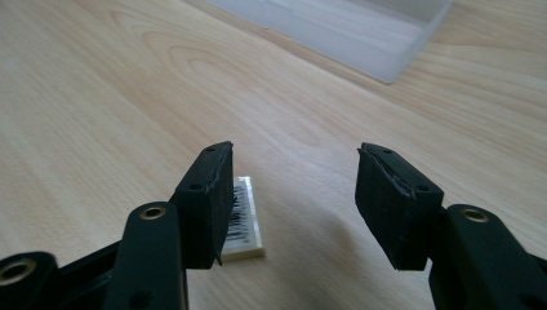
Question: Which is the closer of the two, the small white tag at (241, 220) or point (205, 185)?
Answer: point (205, 185)

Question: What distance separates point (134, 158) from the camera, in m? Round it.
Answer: 0.15

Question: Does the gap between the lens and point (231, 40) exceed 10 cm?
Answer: Yep

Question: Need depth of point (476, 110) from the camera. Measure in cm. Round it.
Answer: 15

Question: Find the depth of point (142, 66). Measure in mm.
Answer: 184

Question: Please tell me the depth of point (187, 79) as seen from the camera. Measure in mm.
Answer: 174

